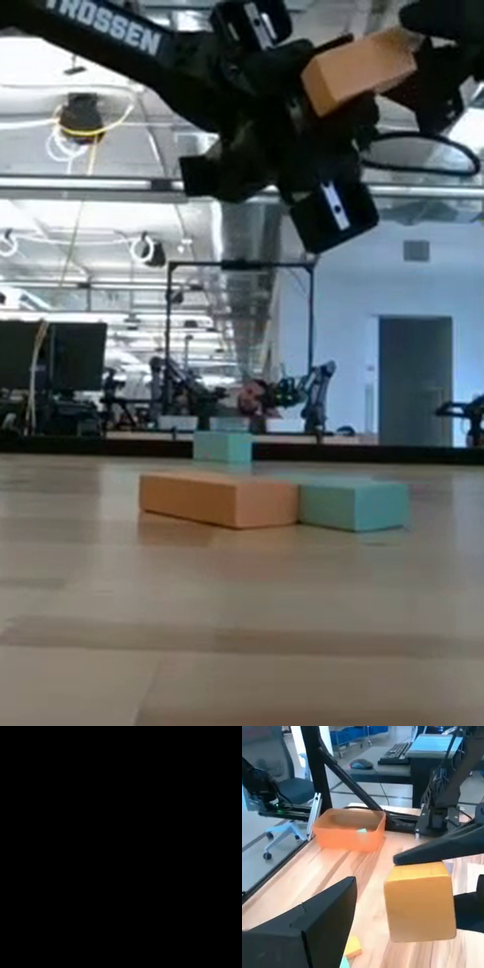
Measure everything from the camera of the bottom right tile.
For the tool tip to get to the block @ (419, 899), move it 0.0 cm right, 0.0 cm down and 1.2 cm back.
